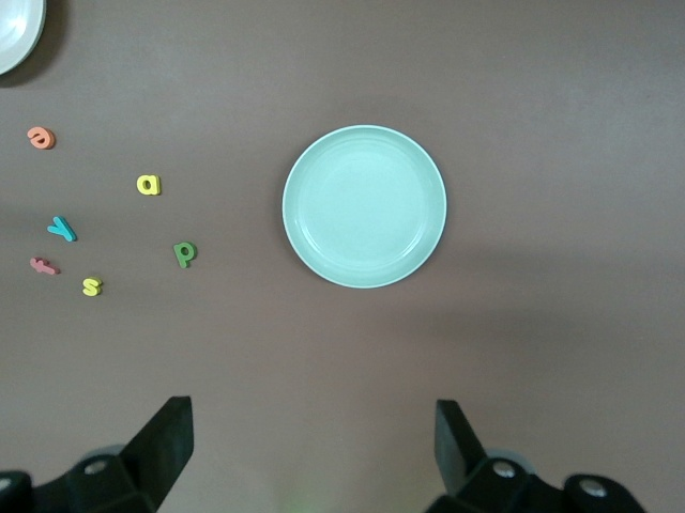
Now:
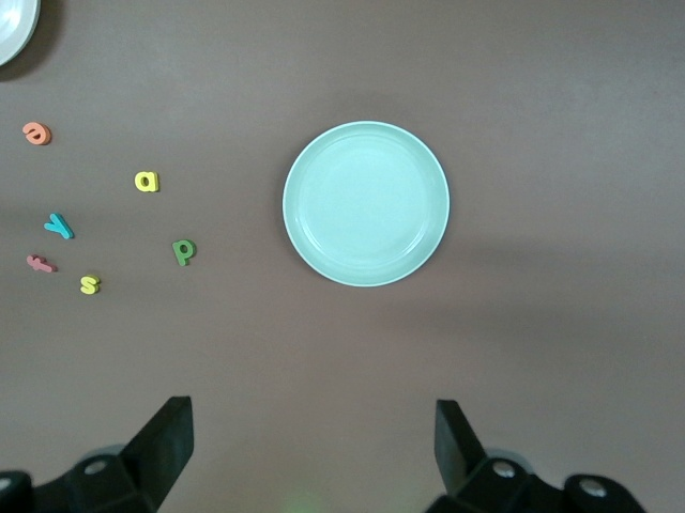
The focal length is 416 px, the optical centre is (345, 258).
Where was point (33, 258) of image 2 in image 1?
[36, 260]
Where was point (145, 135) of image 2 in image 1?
[147, 139]
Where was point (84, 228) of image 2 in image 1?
[86, 230]
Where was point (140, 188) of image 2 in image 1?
[142, 191]
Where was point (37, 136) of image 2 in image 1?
[42, 140]
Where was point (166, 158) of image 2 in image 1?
[168, 162]
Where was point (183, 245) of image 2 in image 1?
[184, 247]
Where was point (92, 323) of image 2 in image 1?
[94, 324]
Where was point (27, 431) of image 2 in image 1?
[29, 432]
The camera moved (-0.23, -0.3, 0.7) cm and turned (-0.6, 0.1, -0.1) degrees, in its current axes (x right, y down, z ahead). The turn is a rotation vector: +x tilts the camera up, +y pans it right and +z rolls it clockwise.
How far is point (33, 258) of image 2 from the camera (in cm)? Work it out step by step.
In image 1: (36, 260)
Lens distortion: small
With the camera's turn undone = (36, 260) rotated by (0.6, -0.1, 0.1) degrees = (35, 255)
Shift in y = 255 - 258 = -3 px, too small to triangulate
Depth by eye ≈ 53.6 cm
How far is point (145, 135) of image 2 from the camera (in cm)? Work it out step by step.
In image 1: (147, 139)
Lens distortion: small
With the camera's turn undone = (147, 139) rotated by (0.6, -0.1, 0.1) degrees = (146, 134)
Shift in x = 146 - 145 = 1 px, too small to triangulate
Depth by eye ≈ 50.0 cm
